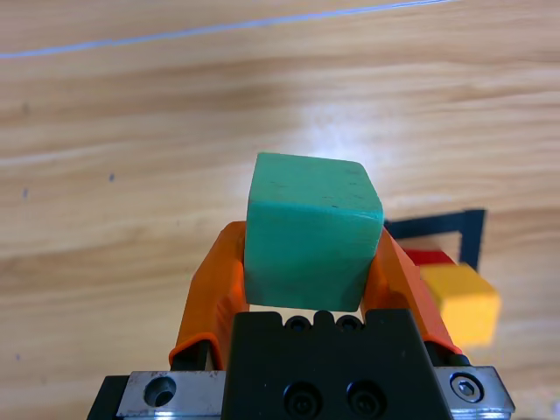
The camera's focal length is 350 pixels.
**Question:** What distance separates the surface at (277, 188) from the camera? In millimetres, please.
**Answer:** 109 mm

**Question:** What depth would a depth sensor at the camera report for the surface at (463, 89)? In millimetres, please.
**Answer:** 244 mm

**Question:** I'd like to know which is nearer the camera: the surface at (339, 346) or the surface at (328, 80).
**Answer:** the surface at (339, 346)

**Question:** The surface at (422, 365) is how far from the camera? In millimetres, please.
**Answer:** 68 mm

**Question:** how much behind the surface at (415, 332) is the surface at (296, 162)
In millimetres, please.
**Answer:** 51 mm

